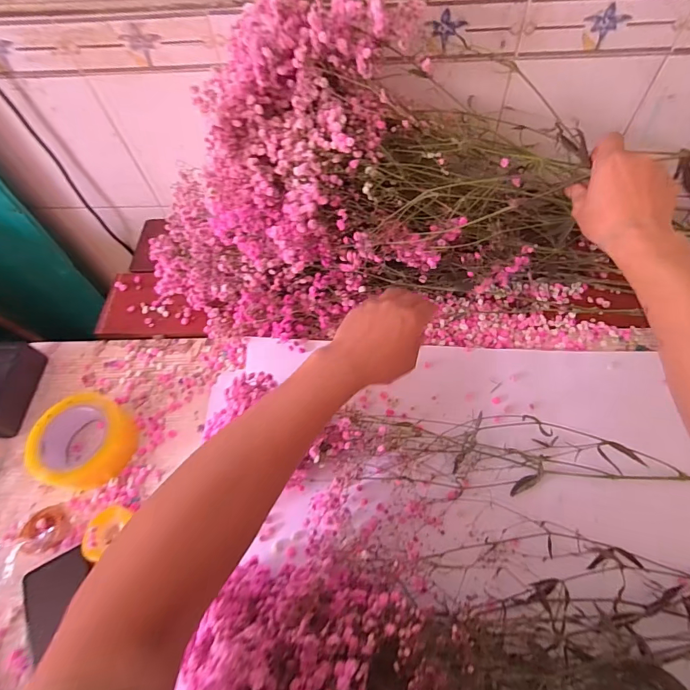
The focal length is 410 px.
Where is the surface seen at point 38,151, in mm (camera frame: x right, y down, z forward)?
(-514, -327, 706)

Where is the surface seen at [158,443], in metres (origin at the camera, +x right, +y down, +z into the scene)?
(-0.252, 0.133, 0.572)

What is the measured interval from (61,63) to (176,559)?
68.6 cm

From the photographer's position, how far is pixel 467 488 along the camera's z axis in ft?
1.626

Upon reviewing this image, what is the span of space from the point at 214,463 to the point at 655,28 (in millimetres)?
719

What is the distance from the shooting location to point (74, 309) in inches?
40.16

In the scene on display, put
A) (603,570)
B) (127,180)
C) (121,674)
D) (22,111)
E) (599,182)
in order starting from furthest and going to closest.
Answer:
(127,180) → (22,111) → (603,570) → (599,182) → (121,674)

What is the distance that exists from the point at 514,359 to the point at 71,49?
749mm

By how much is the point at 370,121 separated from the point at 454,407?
1.275 feet

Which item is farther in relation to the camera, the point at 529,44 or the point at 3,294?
the point at 3,294

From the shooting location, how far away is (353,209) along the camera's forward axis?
0.543 meters

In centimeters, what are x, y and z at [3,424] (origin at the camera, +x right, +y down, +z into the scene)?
(-47.1, 11.0, 59.2)

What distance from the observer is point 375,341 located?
15.28 inches

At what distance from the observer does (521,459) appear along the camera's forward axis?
1.597 ft

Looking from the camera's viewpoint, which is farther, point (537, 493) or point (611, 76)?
point (611, 76)

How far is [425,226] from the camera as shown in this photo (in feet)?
1.882

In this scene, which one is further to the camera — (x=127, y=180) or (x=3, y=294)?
(x=3, y=294)

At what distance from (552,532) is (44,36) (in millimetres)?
891

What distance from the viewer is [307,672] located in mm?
341

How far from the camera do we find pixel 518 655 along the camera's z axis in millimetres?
387

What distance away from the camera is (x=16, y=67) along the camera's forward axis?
0.593 m

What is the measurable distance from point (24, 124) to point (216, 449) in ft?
2.297

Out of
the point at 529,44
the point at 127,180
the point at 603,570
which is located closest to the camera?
the point at 603,570
